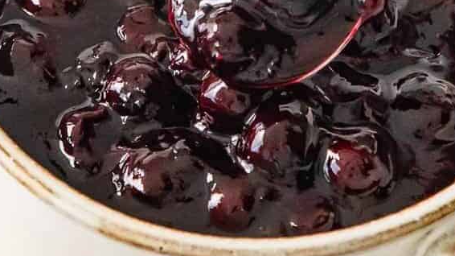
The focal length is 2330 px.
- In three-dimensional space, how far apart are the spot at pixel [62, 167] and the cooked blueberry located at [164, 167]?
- About 0.020 m.
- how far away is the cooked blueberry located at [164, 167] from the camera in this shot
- About 0.411 m.
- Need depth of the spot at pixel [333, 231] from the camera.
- About 0.403 m.
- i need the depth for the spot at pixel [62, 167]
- About 0.417 m.
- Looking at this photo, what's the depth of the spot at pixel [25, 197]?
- About 0.411 m.
